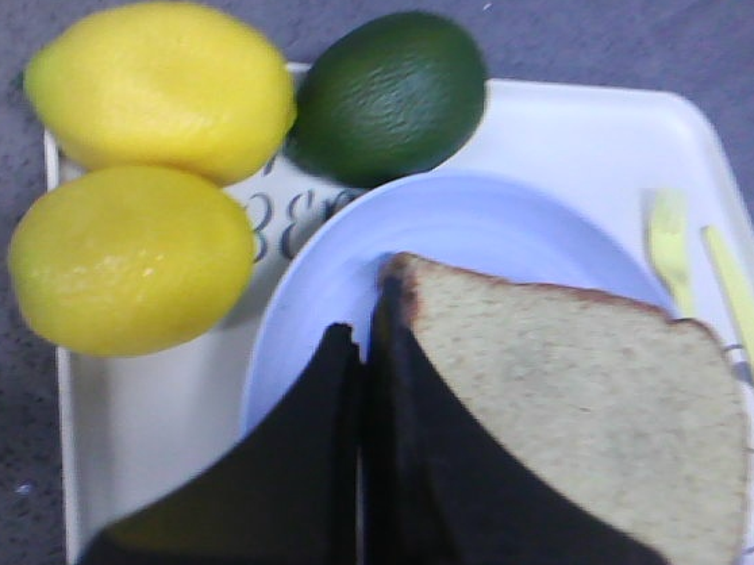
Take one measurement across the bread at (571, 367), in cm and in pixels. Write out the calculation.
True size ≈ 15.3 cm
Edge pixels: (404, 253), (747, 487)
Apparent size = √((747 - 404)² + (487 - 253)²) = 415 px
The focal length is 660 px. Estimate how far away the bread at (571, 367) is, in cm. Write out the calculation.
Depth = focal length · true size / apparent size = 660 · 15.3 / 415 = 24.3 cm
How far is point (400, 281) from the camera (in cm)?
23.5
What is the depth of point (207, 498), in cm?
6.3
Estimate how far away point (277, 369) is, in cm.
23.3
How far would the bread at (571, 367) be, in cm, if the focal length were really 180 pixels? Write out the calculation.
Depth = focal length · true size / apparent size = 180 · 15.3 / 415 = 6.6 cm
